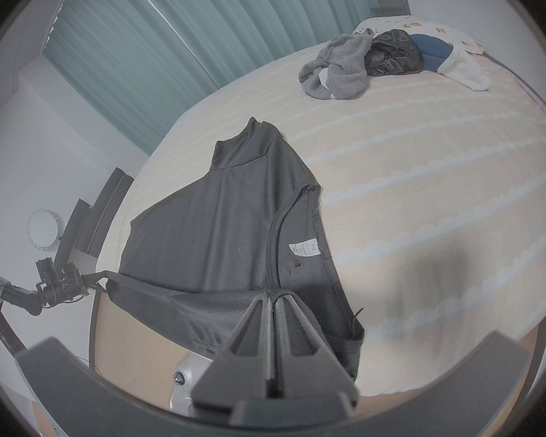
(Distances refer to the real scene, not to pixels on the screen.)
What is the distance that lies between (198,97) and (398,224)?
6.287 feet

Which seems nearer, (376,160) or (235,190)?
(376,160)

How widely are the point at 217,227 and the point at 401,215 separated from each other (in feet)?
0.835

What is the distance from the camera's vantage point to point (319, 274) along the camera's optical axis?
0.159m

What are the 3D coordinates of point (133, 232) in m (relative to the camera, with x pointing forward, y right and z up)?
(0.422, -0.460, -0.050)

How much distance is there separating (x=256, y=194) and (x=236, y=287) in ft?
0.453

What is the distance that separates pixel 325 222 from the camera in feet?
0.613

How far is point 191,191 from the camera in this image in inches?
13.61

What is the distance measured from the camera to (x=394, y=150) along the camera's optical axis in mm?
181

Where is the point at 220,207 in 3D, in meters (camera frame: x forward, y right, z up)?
(0.271, -0.092, 0.019)

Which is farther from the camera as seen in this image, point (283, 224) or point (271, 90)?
point (271, 90)

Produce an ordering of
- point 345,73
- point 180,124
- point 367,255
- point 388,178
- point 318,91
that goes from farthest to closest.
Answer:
1. point 180,124
2. point 318,91
3. point 345,73
4. point 388,178
5. point 367,255

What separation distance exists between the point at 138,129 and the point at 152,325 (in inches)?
99.73

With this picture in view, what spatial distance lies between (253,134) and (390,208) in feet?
0.958

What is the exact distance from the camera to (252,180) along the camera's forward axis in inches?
10.54

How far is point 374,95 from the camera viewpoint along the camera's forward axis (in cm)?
24.3

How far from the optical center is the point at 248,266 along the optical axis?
19.6 cm

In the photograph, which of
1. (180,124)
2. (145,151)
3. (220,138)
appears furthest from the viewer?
(145,151)

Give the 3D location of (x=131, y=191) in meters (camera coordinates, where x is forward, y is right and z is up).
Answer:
(0.711, -0.805, 0.144)

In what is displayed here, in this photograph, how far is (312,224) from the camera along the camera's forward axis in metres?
0.188

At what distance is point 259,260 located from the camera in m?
0.195

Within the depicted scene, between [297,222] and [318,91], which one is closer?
[297,222]

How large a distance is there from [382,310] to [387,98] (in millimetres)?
358
